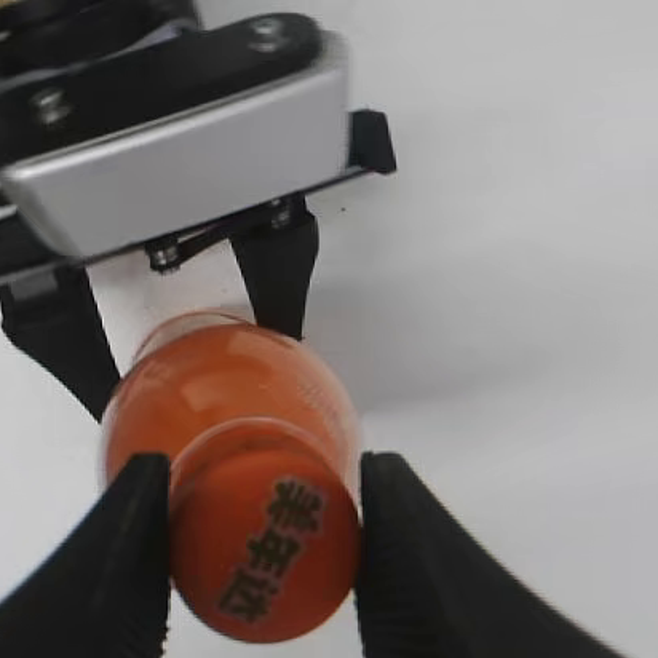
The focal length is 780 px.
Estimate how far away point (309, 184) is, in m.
0.165
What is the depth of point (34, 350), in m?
0.234
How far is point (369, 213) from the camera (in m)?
0.359
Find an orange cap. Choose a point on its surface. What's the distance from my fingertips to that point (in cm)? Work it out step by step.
Where the fingertips would meet: pixel (267, 518), depth ≈ 12.1 cm
Orange cap: pixel (265, 526), depth ≈ 10.9 cm
Ahead = object depth - fingertip depth = 10.9 - 12.1 = -1.2 cm
Right of the fingertips ≈ 0.0 cm
Down from the fingertips ≈ -0.1 cm
Straight-line distance = √(ahead² + right² + down²) = √((-1.2)² + 0.0² + (-0.1)²) = 1.2 cm
